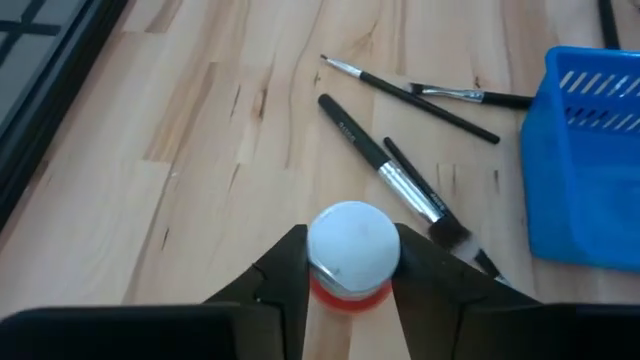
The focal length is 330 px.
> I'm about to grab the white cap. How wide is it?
1.0 inches
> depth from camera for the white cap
3.6 inches
